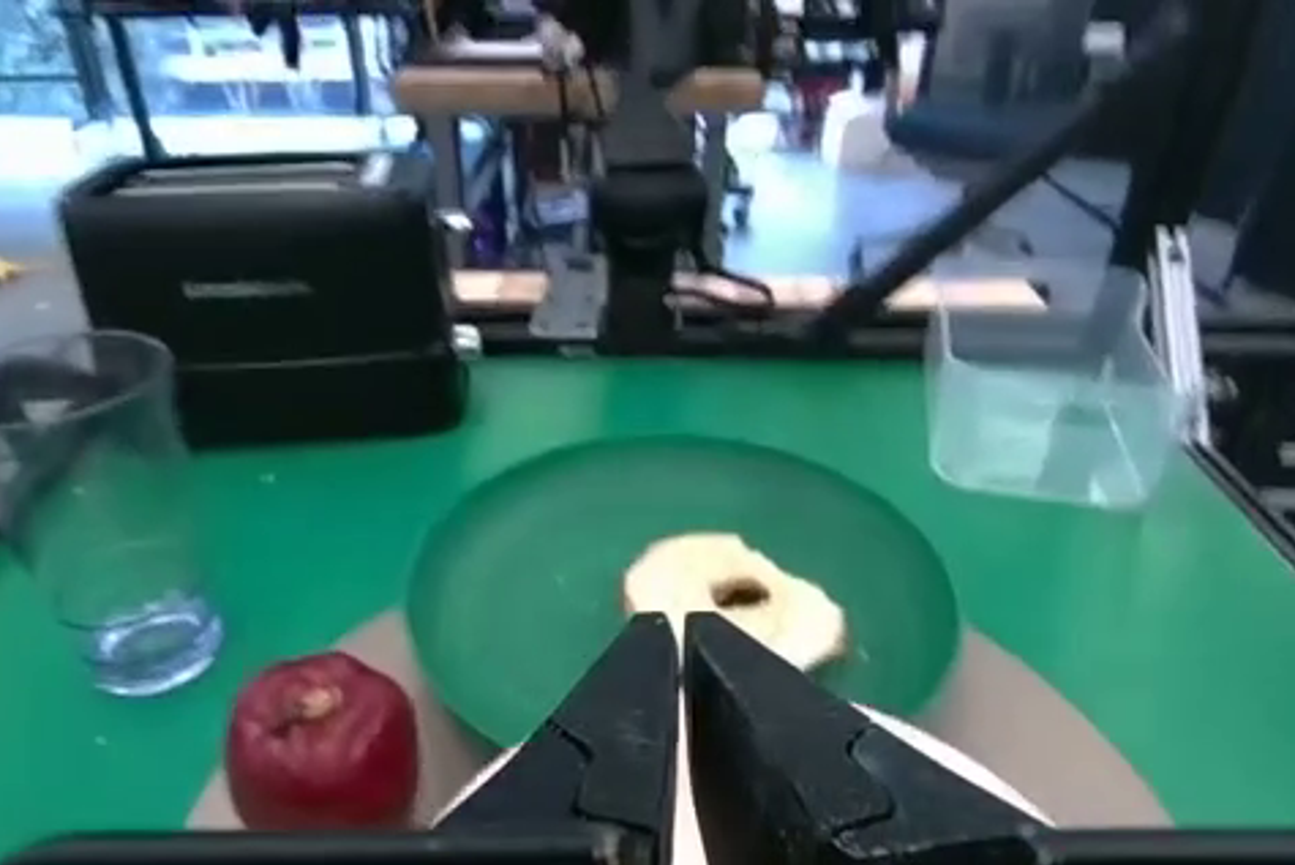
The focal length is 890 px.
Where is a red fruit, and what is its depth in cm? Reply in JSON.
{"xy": [323, 721], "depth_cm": 29.0}
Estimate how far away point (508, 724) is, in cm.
37.7
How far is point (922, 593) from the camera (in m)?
0.416
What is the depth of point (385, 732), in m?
0.292
